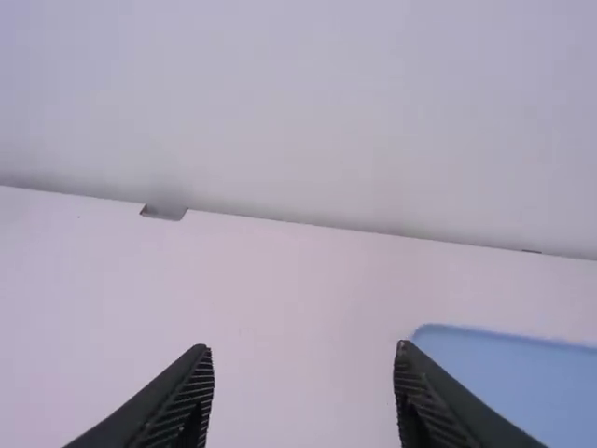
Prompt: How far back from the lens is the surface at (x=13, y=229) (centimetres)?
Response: 49.6 cm

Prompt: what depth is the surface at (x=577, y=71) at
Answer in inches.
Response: 16.4 in

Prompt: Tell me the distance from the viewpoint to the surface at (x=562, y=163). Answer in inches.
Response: 19.0 in

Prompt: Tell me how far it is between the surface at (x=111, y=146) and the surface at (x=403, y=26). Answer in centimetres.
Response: 43.3 cm

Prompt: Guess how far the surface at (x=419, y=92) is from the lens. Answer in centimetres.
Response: 45.1 cm

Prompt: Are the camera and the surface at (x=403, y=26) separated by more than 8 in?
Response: Yes

